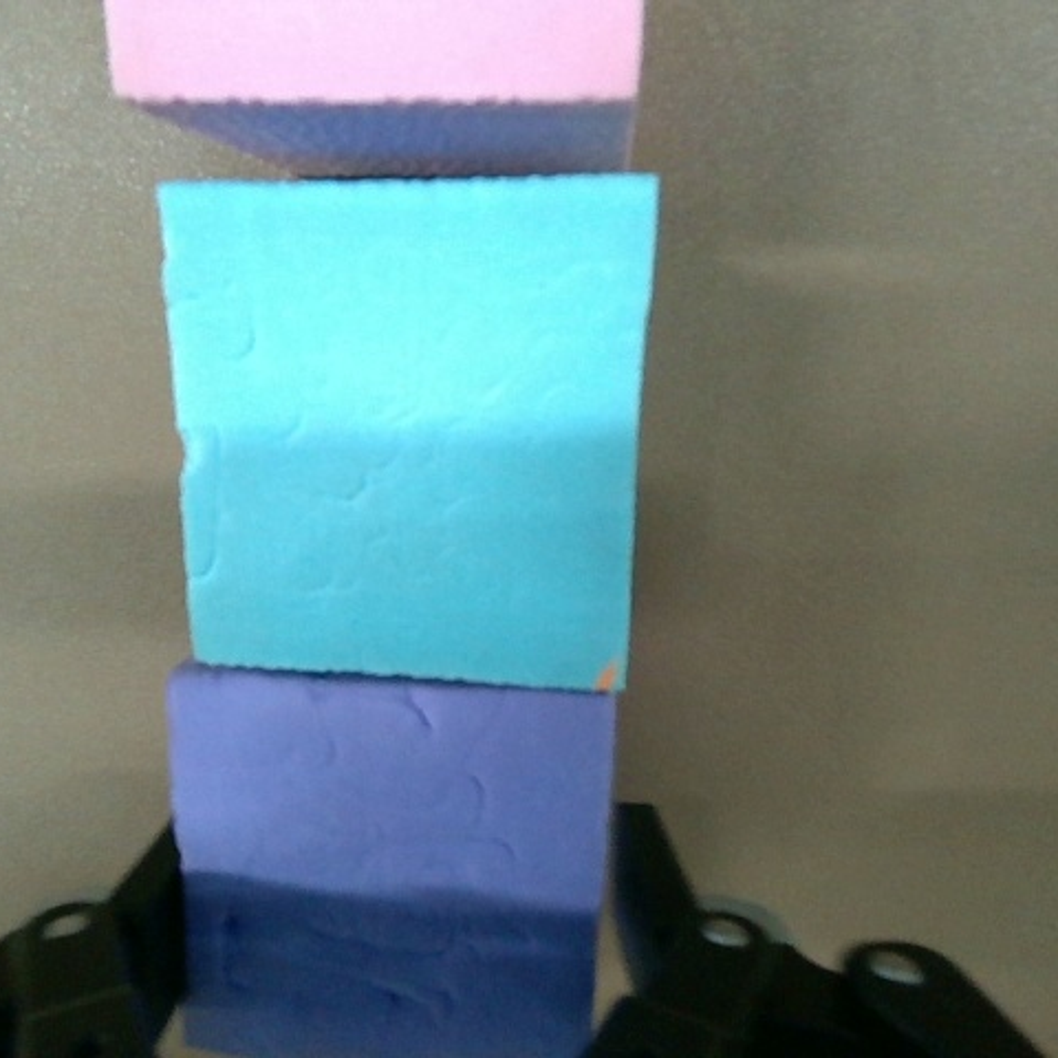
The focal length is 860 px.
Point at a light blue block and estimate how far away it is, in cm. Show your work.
Location: (411, 353)
Edge pixels: (408, 181), (418, 675)
Apparent span = sqrt((418 - 408)^2 + (675 - 181)^2) = 494 px
Actual span: about 5.9 cm
Depth = focal length * actual span / apparent span = 860 * 5.9 / 494 = 10.3 cm
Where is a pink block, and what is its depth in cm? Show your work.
Location: (175, 49)
Edge pixels: (111, 51), (640, 51)
Apparent span = 640 - 111 = 529 px
Actual span: about 5.6 cm
Depth = focal length * actual span / apparent span = 860 * 5.6 / 529 = 9.1 cm
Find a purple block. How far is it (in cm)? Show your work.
Location: (391, 838)
Edge pixels: (184, 859), (602, 883)
Apparent span = sqrt((602 - 184)^2 + (883 - 859)^2) = 419 px
Actual span: about 5.9 cm
Depth = focal length * actual span / apparent span = 860 * 5.9 / 419 = 12.1 cm
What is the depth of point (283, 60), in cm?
8.9
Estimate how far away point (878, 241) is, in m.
0.14
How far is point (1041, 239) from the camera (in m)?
0.13
